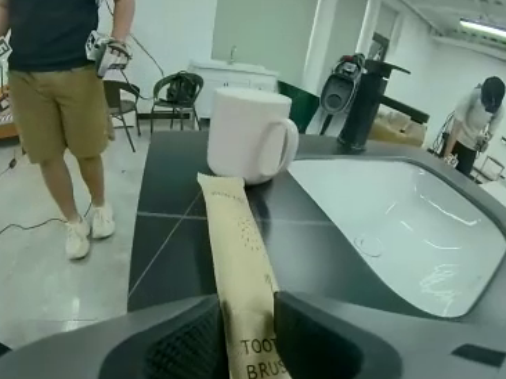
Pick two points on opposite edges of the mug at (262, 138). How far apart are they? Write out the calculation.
Physical span ≈ 9.0 cm
Opposite edges: (208, 132), (298, 142)
Apparent span = √((298 − 208)² + (142 − 132)²) = 91 px
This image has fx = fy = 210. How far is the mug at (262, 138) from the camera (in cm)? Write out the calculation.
Depth = focal length × physical span / apparent span = 210 × 9.0 / 91 = 20.8 cm
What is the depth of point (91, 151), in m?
0.82
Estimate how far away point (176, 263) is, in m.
0.14
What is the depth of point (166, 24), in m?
1.97
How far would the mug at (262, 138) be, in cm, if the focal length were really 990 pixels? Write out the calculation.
Depth = focal length × physical span / apparent span = 990 × 9.0 / 91 = 97.9 cm
